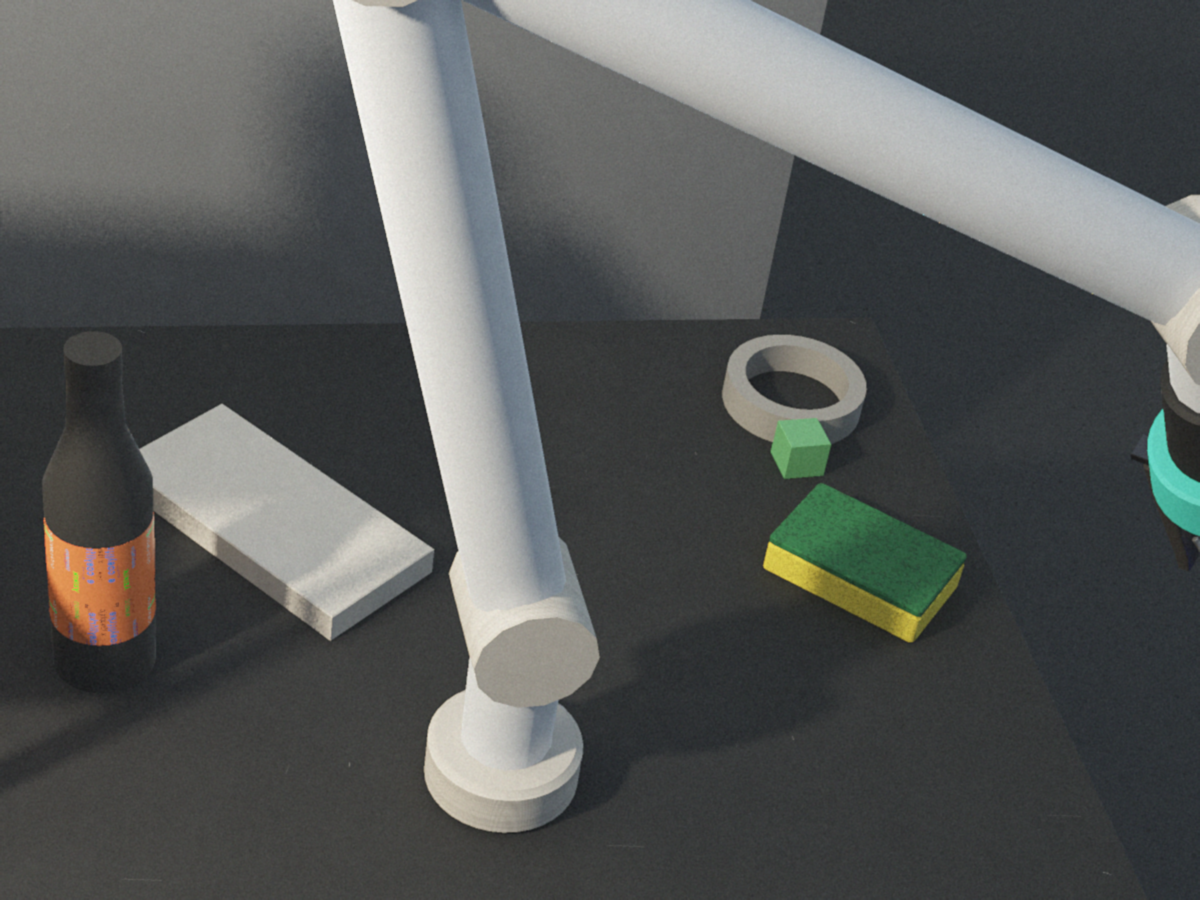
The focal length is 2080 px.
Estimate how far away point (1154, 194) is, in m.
3.018
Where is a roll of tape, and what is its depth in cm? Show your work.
Position in the image: (796, 361)
Opposite edges: (723, 386), (865, 391)
Apparent size = √((865 − 723)² + (391 − 386)²) = 142 px
Actual size ≈ 10.3 cm
Depth = focal length × actual size / apparent size = 2080 × 10.3 / 142 = 150.9 cm
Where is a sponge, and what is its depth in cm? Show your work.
Position in the image: (865, 561)
Opposite edges: (784, 521), (944, 601)
Apparent size = √((944 − 784)² + (601 − 521)²) = 179 px
Actual size ≈ 11.6 cm
Depth = focal length × actual size / apparent size = 2080 × 11.6 / 179 = 134.8 cm
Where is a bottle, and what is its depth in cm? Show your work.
Position in the image: (99, 529)
Opposite edges: (44, 514), (153, 510)
Apparent size = √((153 − 44)² + (514 − 510)²) = 109 px
Actual size ≈ 5.9 cm
Depth = focal length × actual size / apparent size = 2080 × 5.9 / 109 = 112.6 cm
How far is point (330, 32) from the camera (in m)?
1.667
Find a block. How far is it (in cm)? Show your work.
Position in the image: (800, 448)
Opposite edges: (771, 450), (830, 445)
Apparent size = √((830 − 771)² + (450 − 445)²) = 59 px
Actual size ≈ 4.3 cm
Depth = focal length × actual size / apparent size = 2080 × 4.3 / 59 = 151.6 cm
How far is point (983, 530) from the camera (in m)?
2.385
